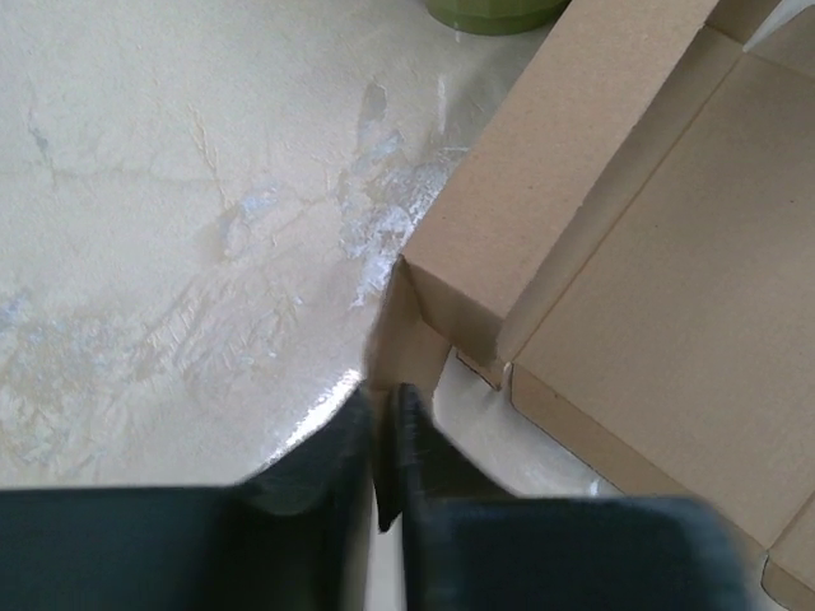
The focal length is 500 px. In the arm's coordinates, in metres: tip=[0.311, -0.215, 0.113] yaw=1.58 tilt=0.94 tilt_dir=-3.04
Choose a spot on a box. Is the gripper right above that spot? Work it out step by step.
Box: pixel (615, 247)
Spot straight below the gripper: (422, 377)
Offset right in the picture ≈ 0.096 m
Offset up in the picture ≈ 0.064 m
Picture right, in the arm's axes = (cos(yaw), sin(yaw)) = (cos(1.58), sin(1.58)) = (-0.009, 1.000)
Picture up, in the arm's axes = (-sin(yaw), cos(yaw)) = (-1.000, -0.009)
Move = offset right · picture right + offset up · picture up = 0.096 · (-0.009, 1.000) + 0.064 · (-1.000, -0.009) = (-0.065, 0.095) m
New position = tip + move = (0.311, -0.215) + (-0.065, 0.095) = (0.246, -0.120) m
Length of the move = √((-0.065)² + 0.095²) = 0.115 m
Lined up (within 0.02 m)? 0.115 ≥ 0.02, so no
